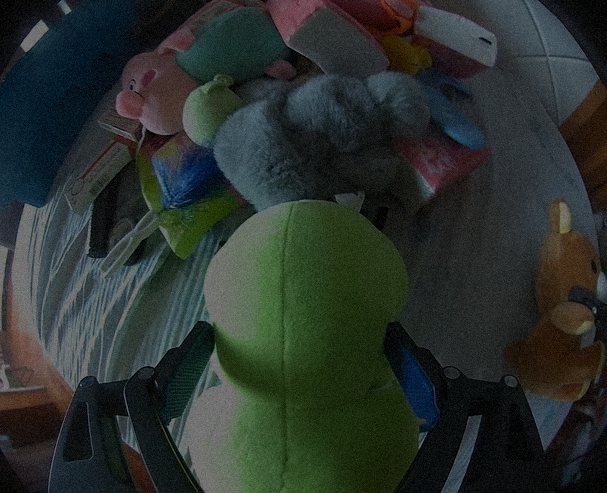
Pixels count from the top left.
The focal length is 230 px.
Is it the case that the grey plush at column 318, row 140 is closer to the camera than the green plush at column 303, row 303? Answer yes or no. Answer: No
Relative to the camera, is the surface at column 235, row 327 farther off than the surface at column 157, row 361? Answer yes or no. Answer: No
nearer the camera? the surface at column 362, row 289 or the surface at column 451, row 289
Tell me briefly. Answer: The nearer one is the surface at column 362, row 289.
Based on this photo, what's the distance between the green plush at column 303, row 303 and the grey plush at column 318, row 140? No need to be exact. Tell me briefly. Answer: Around 10 centimeters, point to point.
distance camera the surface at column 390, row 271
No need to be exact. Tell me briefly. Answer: It's about 11 centimeters away.
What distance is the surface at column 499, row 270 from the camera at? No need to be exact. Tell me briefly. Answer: Close to 17 centimeters.
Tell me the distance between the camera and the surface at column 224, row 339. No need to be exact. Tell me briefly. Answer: Approximately 10 centimeters.
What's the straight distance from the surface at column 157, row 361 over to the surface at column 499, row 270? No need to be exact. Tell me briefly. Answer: Just about 35 centimeters.
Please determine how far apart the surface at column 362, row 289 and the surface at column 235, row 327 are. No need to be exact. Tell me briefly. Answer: Somewhere around 6 centimeters.
